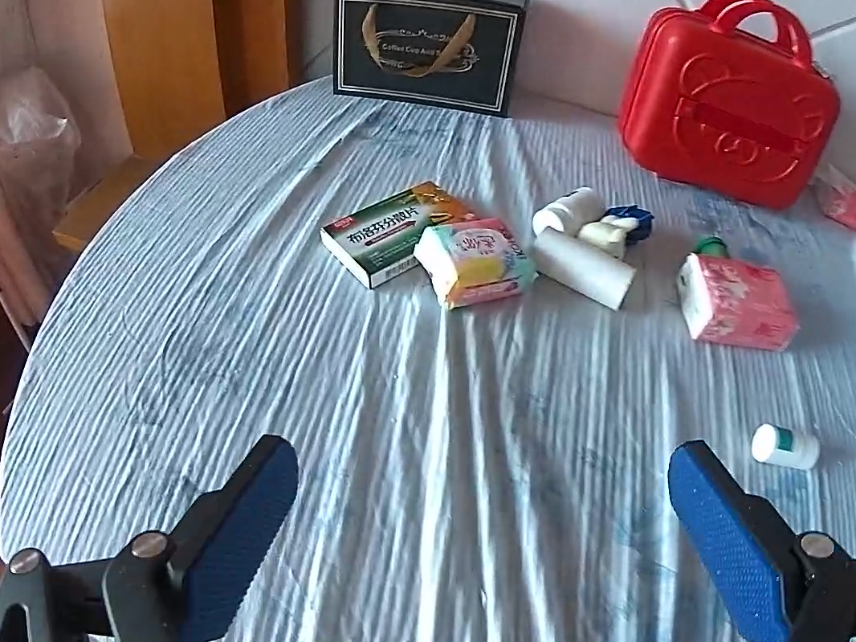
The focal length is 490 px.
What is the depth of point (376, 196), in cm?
54.9
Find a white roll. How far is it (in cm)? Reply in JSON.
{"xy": [583, 266], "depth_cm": 45.9}
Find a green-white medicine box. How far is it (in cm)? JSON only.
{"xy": [373, 243], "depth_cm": 46.5}
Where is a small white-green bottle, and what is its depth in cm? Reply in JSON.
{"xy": [787, 447], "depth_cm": 35.3}
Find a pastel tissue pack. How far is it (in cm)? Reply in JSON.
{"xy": [481, 259], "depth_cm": 42.9}
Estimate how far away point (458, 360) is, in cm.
41.1
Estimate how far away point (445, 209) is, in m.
0.515
